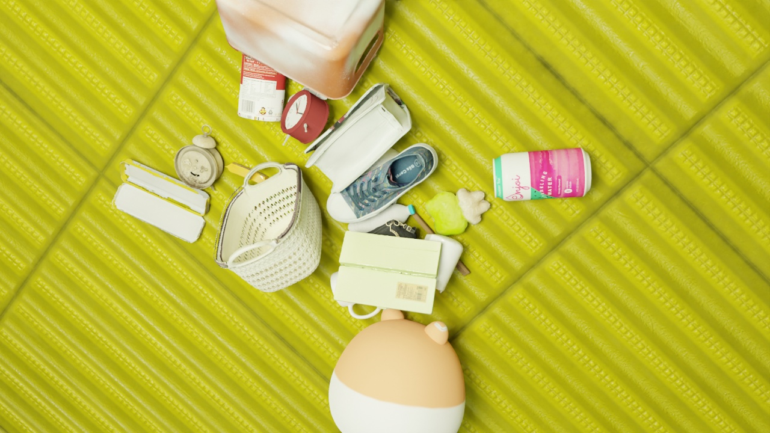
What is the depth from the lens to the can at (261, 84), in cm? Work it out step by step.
Opposite edges: (258, 61), (258, 120)
Actual size across the view ≈ 11.4 cm
Size in pixels = 120 - 61 = 59 px
Focal length ≈ 550 px
Depth = focal length × actual size / size in pixels = 550 × 11.4 / 59 = 106.3 cm
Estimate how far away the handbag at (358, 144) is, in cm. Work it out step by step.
Opposite edges: (307, 167), (391, 87)
Actual size across the view ≈ 21.4 cm
Size in pixels = √((391 - 307)² + (167 - 87)²) = 116 px
Depth = focal length × actual size / size in pixels = 550 × 21.4 / 116 = 101.5 cm
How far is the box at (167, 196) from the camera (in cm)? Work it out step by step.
Opposite edges: (118, 187), (204, 225)
Actual size across the view ≈ 20.4 cm
Size in pixels = √((204 - 118)² + (225 - 187)²) = 94 px
Depth = focal length × actual size / size in pixels = 550 × 20.4 / 94 = 119.4 cm
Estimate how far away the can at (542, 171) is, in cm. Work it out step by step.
Opposite edges: (493, 177), (591, 171)
Actual size across the view ≈ 17.9 cm
Size in pixels = √((591 - 493)² + (177 - 171)²) = 98 px
Depth = focal length × actual size / size in pixels = 550 × 17.9 / 98 = 100.5 cm
